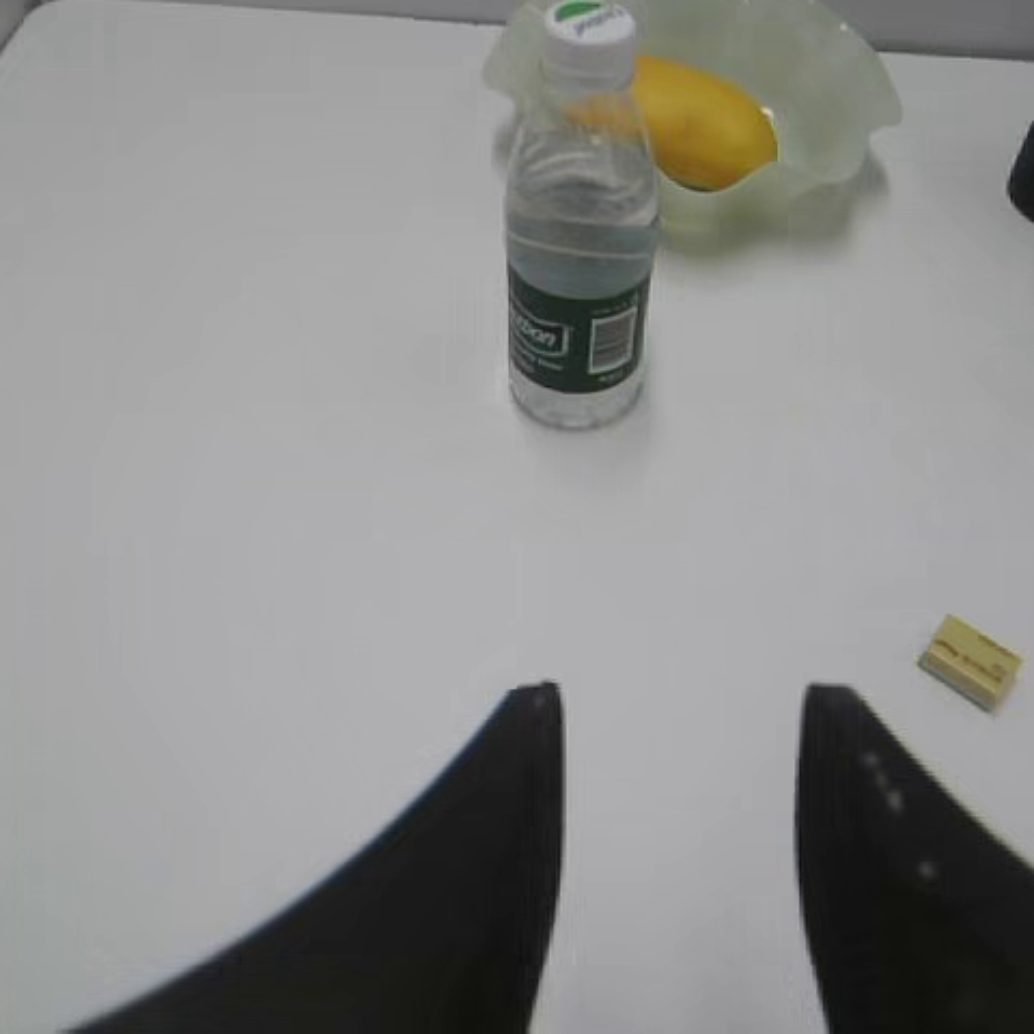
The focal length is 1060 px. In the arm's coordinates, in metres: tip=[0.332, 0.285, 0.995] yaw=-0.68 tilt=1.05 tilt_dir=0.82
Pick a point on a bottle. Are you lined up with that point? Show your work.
Bottle: pixel (580, 240)
Where the gripper would land if lowered vertically: below the image
Error right in the image ≈ -0.017 m
Error up in the image ≈ 0.259 m
Image right, in the arm's axes = (cos(yaw), sin(yaw)) = (cos(-0.68), sin(-0.68)) = (0.778, -0.629)
Image up, in the arm's axes = (-sin(yaw), cos(yaw)) = (0.629, 0.778)
Move = error right × image right + error up × image up = -0.017 × (0.778, -0.629) + 0.259 × (0.629, 0.778) = (0.150, 0.212) m
New position = tip + move = (0.332, 0.285) + (0.150, 0.212) = (0.482, 0.497) m
Distance to move = √(0.150² + 0.212²) = 0.260 m
Lined up (within 0.02 m)? 0.260 ≥ 0.02, so no
